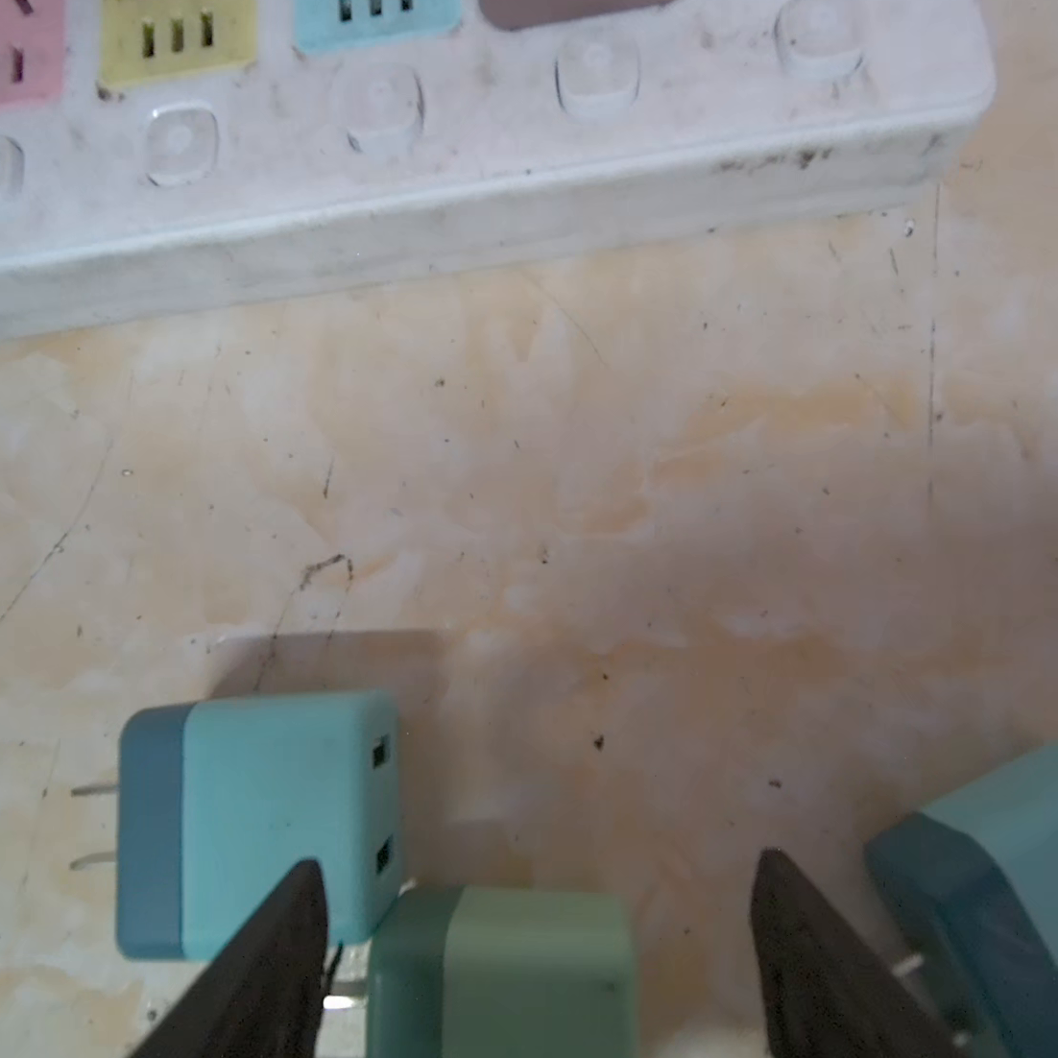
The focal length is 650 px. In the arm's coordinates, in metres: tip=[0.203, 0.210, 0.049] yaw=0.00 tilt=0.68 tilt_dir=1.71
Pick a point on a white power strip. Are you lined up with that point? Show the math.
White power strip: at (786, 96)
Spot straight below the gripper: (547, 834)
Gap right in the picture ≈ 0.048 m
Gap up in the picture ≈ 0.127 m
Picture right, in the arm's axes = (cos(yaw), sin(yaw)) = (cos(0.00), sin(0.00)) = (1.000, 0.000)
Picture up, in the arm's axes = (-sin(yaw), cos(yaw)) = (0.000, 1.000)
Move = gap right · picture right + gap up · picture up = 0.048 · (1.000, 0.000) + 0.127 · (0.000, 1.000) = (0.048, 0.127) m
New position = tip + move = (0.203, 0.210) + (0.048, 0.127) = (0.251, 0.337) m
Length of the move = √(0.048² + 0.127²) = 0.136 m
Lined up (within 0.02 m)? 0.136 ≥ 0.02, so no
